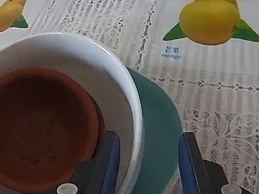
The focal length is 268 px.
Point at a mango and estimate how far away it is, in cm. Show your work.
Position in the image: (209, 24)
Opposite edges: (179, 24), (240, 19)
Apparent size = sqrt((240 - 179)^2 + (24 - 19)^2) = 61 px
Actual size: about 5.7 cm
Depth = focal length * actual size / apparent size = 268 * 5.7 / 61 = 25.0 cm
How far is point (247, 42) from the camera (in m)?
0.225
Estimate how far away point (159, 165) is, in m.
0.137
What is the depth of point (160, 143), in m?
0.144
